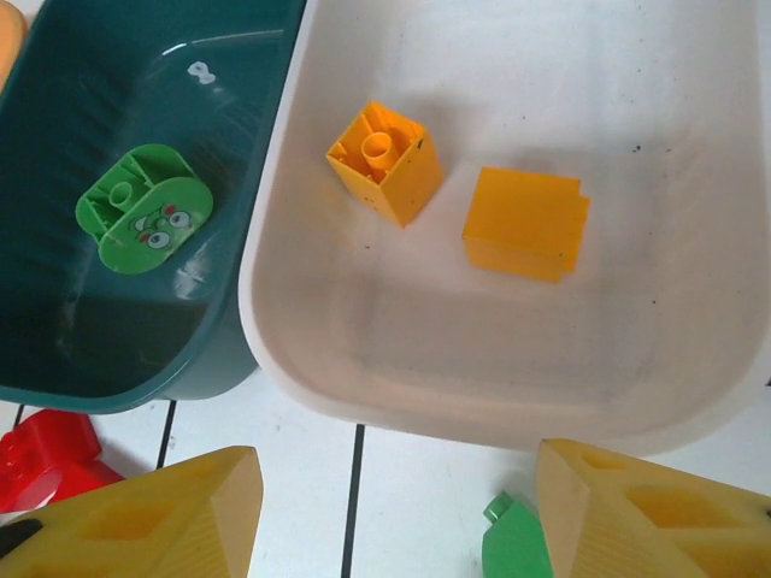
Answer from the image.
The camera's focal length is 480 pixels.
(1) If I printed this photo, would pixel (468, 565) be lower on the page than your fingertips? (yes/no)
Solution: Yes.
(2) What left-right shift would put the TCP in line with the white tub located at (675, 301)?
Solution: Roughly 107mm right.
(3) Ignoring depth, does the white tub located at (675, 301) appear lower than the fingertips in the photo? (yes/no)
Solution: No.
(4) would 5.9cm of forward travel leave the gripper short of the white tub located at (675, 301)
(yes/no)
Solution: Yes.
